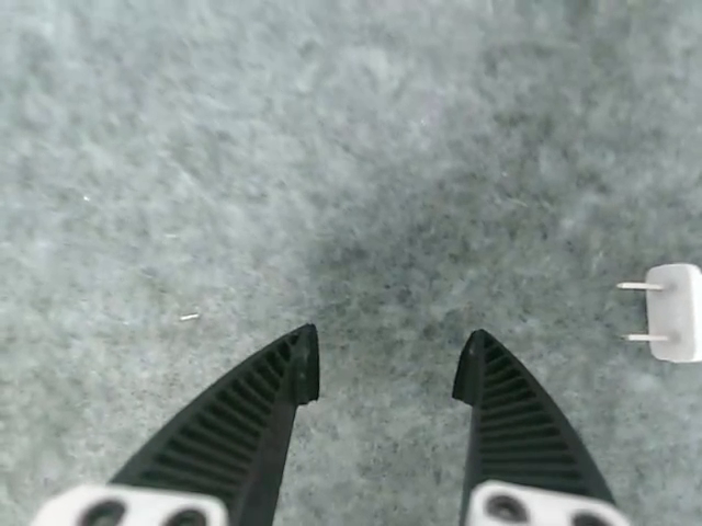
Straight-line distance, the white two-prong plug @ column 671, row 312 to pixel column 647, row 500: 58 mm.
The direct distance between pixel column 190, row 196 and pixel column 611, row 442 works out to 136 mm.
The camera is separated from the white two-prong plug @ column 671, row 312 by 128 mm.
